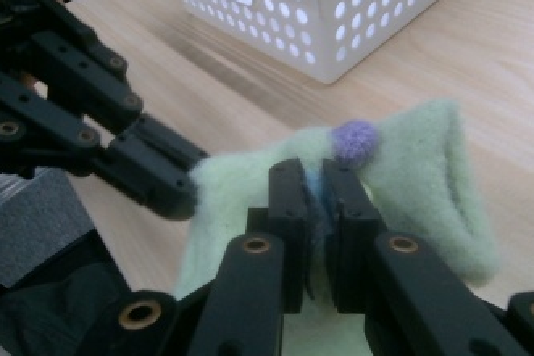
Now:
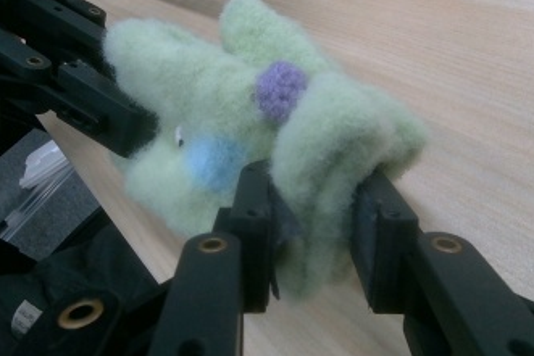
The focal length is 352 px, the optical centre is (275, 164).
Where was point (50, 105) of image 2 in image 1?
moved
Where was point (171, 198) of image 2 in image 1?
hidden
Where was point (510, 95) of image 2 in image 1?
[526, 256]
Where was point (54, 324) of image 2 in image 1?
on the gripper
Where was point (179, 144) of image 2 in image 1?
hidden
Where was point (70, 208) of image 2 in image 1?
[30, 214]
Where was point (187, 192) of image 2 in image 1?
hidden
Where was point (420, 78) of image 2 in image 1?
hidden
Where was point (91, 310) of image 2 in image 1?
on the gripper
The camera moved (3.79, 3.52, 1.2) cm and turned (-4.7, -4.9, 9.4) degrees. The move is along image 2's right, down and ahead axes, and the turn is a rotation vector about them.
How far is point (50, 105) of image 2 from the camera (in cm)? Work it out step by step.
Match in image 1: it moved, so can't triangulate
Depth ≈ 12.7 cm
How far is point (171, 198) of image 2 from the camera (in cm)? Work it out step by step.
Match in image 1: hidden, so can't triangulate
Depth ≈ 9.6 cm
